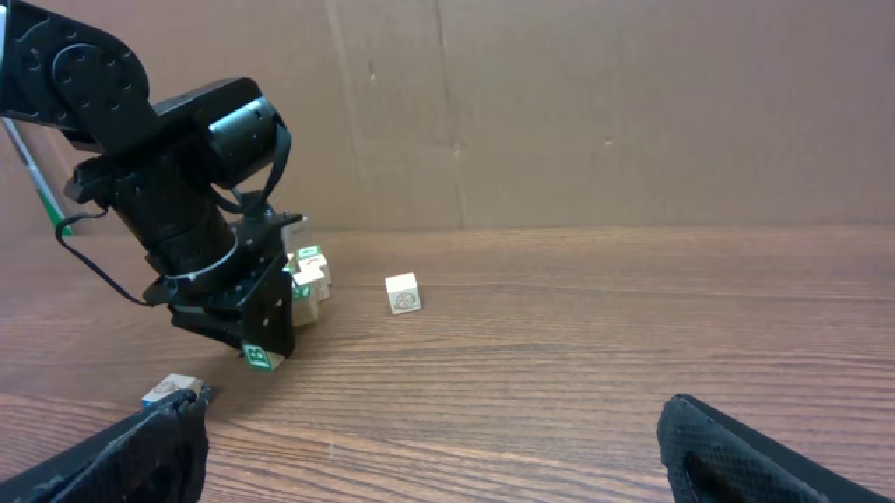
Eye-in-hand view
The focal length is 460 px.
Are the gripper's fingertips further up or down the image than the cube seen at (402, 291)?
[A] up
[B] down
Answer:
B
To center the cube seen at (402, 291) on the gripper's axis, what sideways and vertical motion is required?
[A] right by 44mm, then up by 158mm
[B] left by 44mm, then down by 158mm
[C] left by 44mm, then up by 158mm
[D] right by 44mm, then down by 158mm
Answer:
B
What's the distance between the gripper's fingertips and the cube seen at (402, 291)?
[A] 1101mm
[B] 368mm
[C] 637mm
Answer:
B
